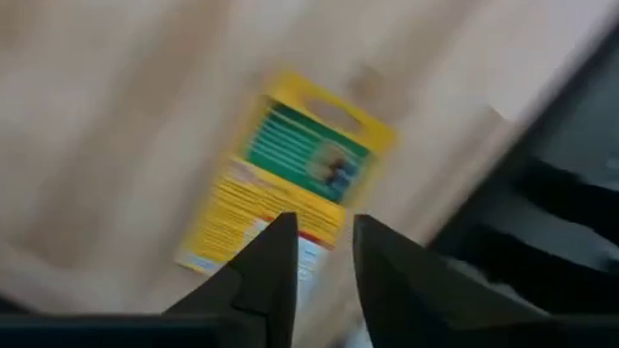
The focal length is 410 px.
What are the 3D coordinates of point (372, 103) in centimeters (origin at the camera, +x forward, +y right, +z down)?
(26.1, 4.0, -4.5)

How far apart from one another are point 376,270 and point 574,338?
0.051m

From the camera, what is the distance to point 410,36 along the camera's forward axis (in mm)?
252

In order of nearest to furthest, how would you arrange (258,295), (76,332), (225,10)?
(76,332), (258,295), (225,10)

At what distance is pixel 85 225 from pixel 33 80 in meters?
0.088

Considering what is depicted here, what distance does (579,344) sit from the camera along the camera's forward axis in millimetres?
37

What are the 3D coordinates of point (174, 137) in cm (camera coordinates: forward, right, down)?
(23.6, -8.0, -2.2)

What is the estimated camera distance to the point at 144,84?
22.2cm

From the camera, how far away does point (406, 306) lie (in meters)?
0.071

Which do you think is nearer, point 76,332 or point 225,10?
point 76,332

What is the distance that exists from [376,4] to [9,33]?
0.655ft

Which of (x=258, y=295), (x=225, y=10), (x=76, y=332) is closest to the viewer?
(x=76, y=332)

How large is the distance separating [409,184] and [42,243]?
0.773ft

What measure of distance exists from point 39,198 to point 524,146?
313mm

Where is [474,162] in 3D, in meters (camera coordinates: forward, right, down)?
(0.291, 0.114, -0.008)

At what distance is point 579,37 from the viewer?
282 millimetres

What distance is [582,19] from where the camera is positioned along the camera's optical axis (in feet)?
0.913

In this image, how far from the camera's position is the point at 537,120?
0.947 feet

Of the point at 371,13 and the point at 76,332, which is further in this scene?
the point at 371,13

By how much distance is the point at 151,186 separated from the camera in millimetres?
242

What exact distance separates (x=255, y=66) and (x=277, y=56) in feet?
0.048

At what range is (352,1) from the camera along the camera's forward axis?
0.236m

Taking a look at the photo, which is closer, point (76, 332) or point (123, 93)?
point (76, 332)
